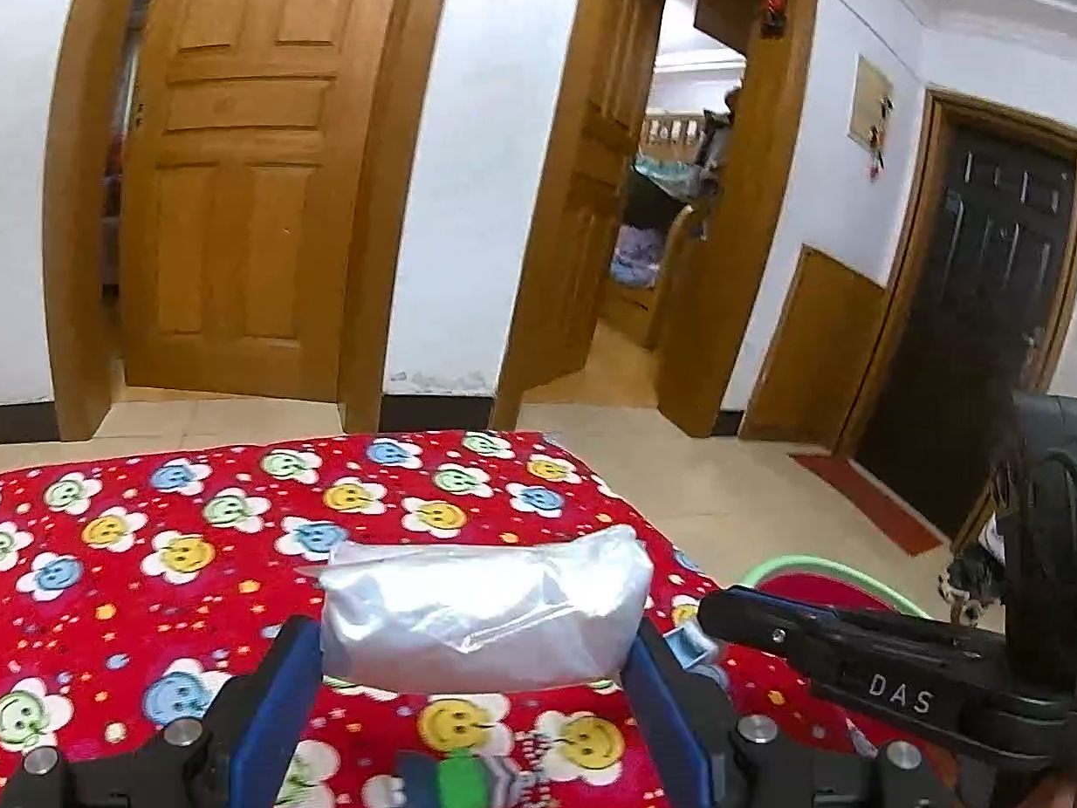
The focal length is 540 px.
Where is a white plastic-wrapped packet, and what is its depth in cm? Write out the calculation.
Pixel: (411, 618)
Edge pixels: (322, 623), (644, 604)
Apparent span = √((644 − 322)² + (623 − 604)²) = 323 px
True span ≈ 6.5 cm
Distance from the camera = focal length × true span / apparent span = 540 × 6.5 / 323 = 10.9 cm
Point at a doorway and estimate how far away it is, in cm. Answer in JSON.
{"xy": [678, 334], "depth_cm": 210.1}
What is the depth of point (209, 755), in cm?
6.5
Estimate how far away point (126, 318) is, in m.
1.439
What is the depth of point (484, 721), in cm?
19.8
